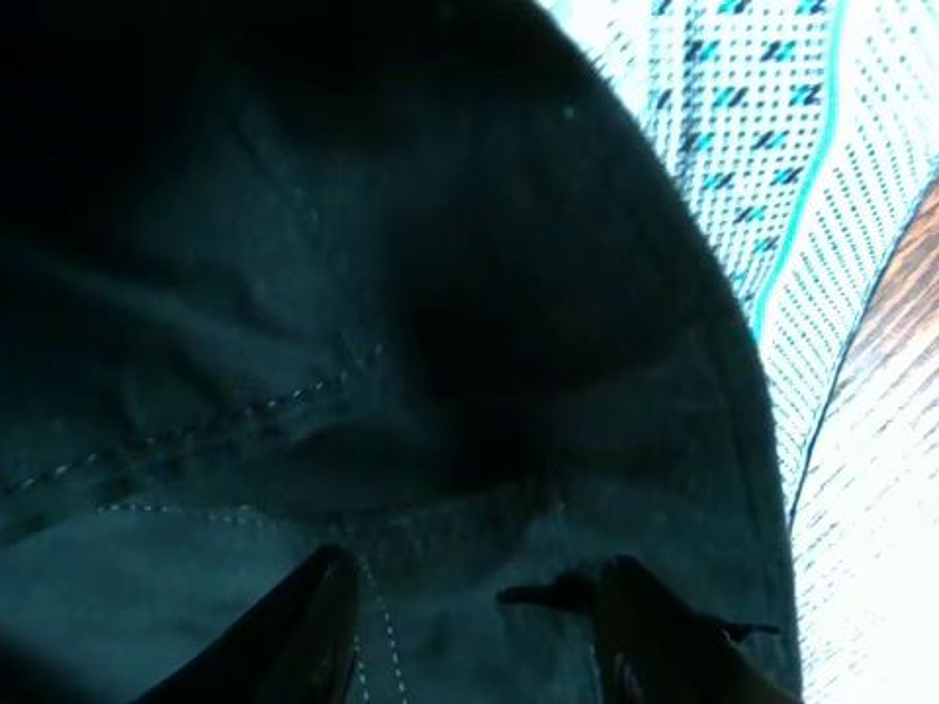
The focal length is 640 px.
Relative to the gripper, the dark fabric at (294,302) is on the left.
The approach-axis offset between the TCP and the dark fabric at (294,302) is 5.3 cm.
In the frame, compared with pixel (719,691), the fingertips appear higher.
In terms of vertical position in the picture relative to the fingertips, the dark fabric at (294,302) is further up.
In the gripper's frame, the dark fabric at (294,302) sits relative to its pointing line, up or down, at 2.3 cm up.
